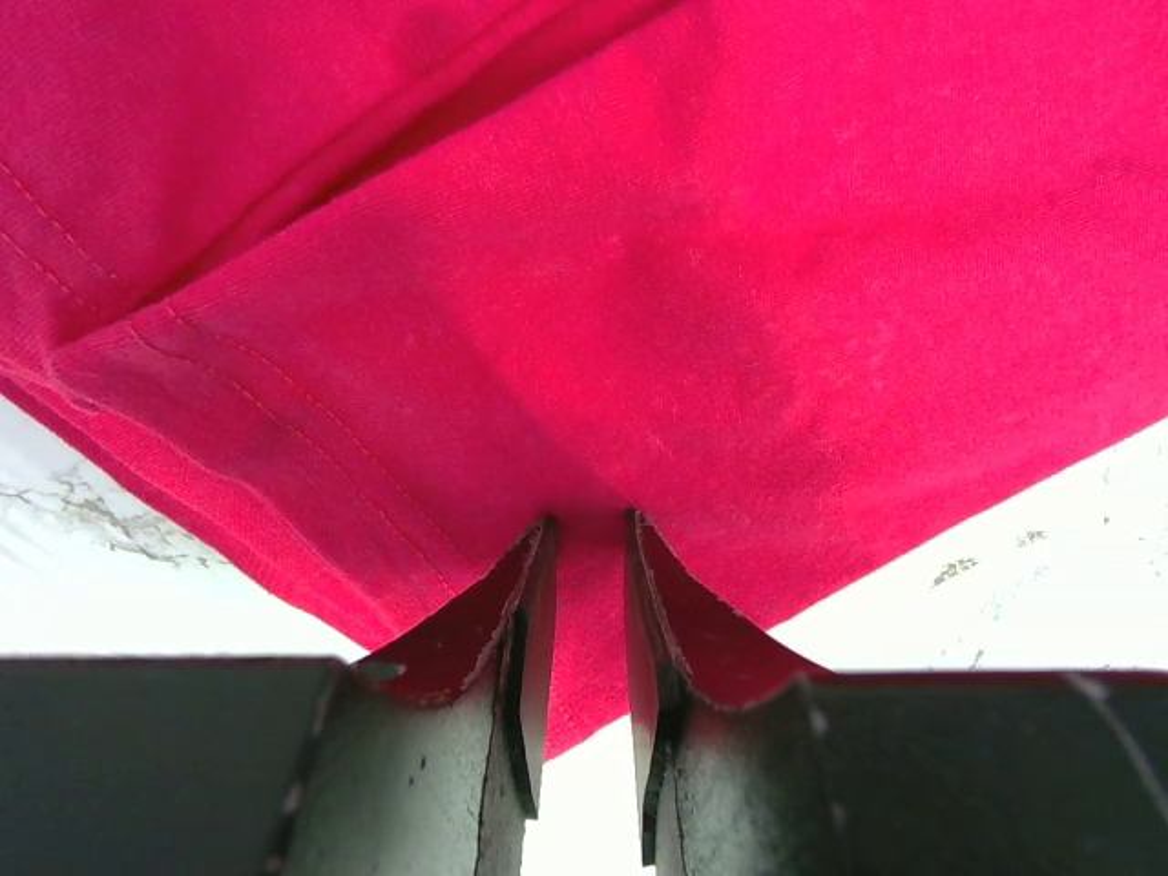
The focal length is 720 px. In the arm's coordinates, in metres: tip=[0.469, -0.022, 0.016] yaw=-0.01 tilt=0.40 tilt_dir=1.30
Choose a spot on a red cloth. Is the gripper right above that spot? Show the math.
Red cloth: at (384, 283)
Where the gripper would land: (585, 523)
Gap right in the picture ≈ -0.034 m
Gap up in the picture ≈ 0.054 m
Picture right, in the arm's axes = (cos(yaw), sin(yaw)) = (cos(-0.01), sin(-0.01)) = (1.000, -0.010)
Picture up, in the arm's axes = (-sin(yaw), cos(yaw)) = (0.010, 1.000)
Move = gap right * picture right + gap up * picture up = -0.034 * (1.000, -0.010) + 0.054 * (0.010, 1.000) = (-0.033, 0.054) m
Goal = tip + move = (0.469, -0.022) + (-0.033, 0.054) = (0.436, 0.032) m
Length of the move = sqrt((-0.033)^2 + 0.054^2) = 0.063 m
Lined up (within 0.02 m)? 0.063 >= 0.02, so no
